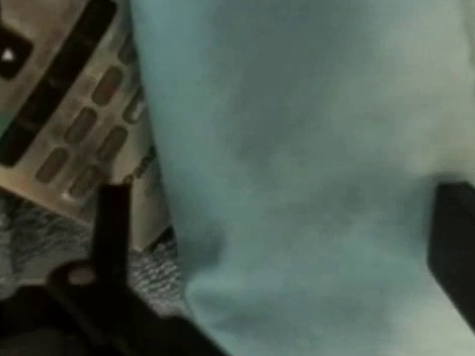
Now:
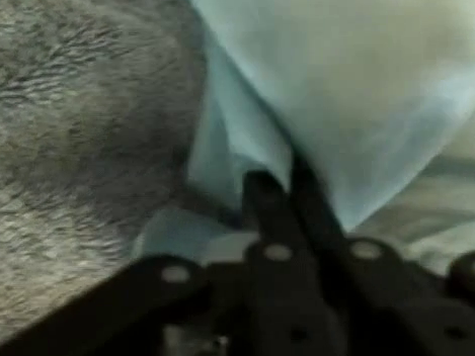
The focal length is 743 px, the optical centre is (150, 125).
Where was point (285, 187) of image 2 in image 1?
on the gripper
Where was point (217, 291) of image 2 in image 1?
on the gripper
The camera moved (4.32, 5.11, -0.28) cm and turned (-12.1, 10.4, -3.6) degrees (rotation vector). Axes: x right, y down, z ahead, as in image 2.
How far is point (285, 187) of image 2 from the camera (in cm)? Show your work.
Same point in image 1: it moves with the camera, so can't triangulate
Depth ≈ 15.8 cm
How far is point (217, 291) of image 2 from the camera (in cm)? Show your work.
Same point in image 1: it moves with the camera, so can't triangulate
Depth ≈ 12.4 cm
